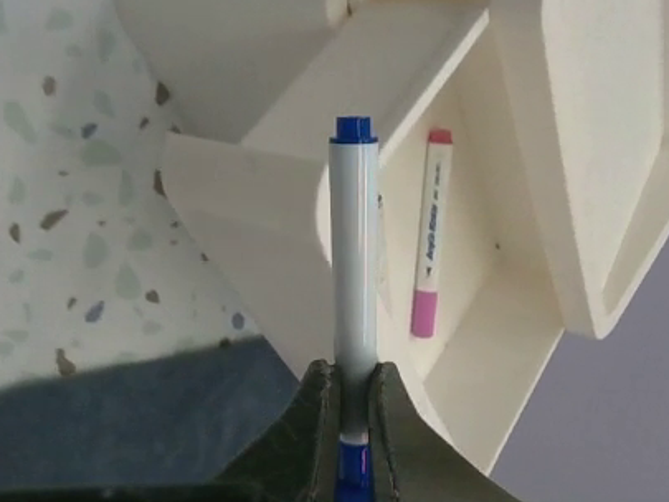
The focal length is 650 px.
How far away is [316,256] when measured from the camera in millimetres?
210

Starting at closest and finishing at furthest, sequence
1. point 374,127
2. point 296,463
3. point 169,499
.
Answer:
1. point 169,499
2. point 296,463
3. point 374,127

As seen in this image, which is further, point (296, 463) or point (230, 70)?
point (230, 70)

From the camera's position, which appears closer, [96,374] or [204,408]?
[96,374]

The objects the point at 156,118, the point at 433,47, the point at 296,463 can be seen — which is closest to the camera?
the point at 296,463

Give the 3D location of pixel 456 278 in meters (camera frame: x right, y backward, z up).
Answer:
(0.080, -0.425, -0.018)

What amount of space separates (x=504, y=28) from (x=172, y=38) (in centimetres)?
19.7

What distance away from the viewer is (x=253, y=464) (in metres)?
0.09

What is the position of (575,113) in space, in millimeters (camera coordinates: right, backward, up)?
(116, -311, 66)

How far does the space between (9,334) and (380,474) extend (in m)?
0.34

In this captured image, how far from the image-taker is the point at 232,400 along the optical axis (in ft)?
1.65

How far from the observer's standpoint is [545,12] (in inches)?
9.40

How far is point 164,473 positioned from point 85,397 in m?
0.10

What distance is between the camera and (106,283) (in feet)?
1.33

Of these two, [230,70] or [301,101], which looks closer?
[301,101]

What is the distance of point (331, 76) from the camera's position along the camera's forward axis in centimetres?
26.1

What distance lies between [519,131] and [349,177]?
175 mm

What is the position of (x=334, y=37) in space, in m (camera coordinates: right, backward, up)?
(0.000, -0.284, 0.091)

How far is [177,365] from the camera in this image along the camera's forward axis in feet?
1.49

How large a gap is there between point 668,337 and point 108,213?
1.373 ft

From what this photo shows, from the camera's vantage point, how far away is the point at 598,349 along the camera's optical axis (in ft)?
1.71

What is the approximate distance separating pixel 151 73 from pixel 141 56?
1.1 centimetres

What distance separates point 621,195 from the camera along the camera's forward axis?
0.41 metres
